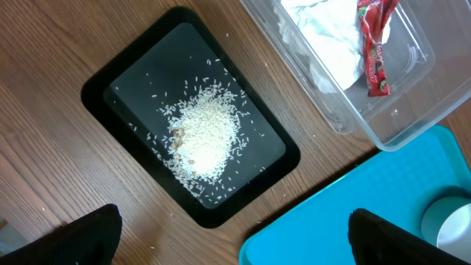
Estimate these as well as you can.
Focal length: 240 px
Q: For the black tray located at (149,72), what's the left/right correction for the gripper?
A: left: 12.6 cm
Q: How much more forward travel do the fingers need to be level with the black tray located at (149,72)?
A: around 27.6 cm
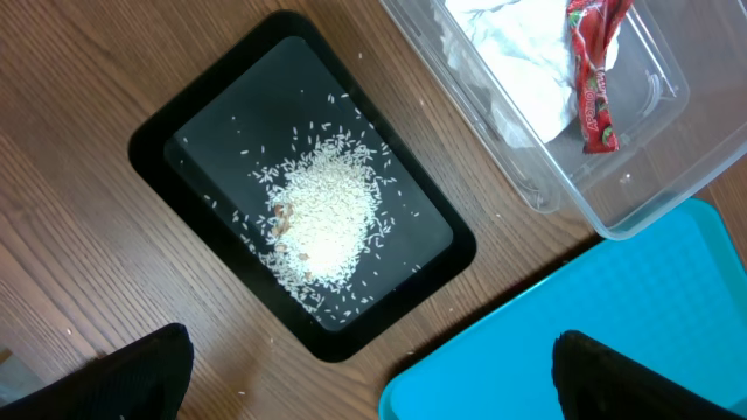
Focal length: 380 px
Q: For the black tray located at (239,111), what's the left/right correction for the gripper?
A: left: 12.4 cm
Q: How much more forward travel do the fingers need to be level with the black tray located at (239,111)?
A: around 27.7 cm
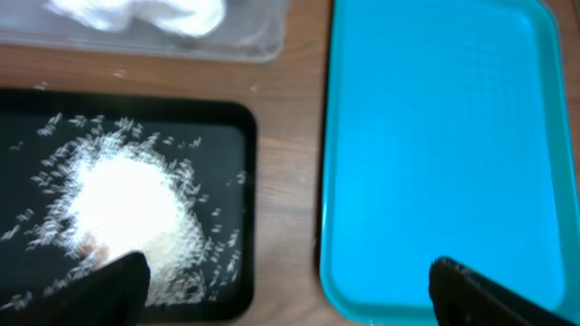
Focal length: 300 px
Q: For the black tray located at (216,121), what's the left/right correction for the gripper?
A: left: 7.5 cm
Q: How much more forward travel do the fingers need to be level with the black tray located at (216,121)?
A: around 21.1 cm
